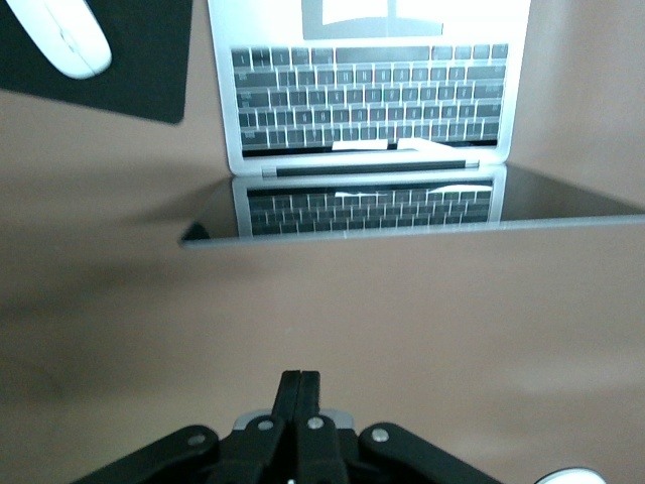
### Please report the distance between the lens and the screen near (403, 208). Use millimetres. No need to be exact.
Depth: 285 mm.

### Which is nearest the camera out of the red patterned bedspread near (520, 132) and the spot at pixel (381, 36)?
I'd need a view that shows the red patterned bedspread, and this one doesn't.

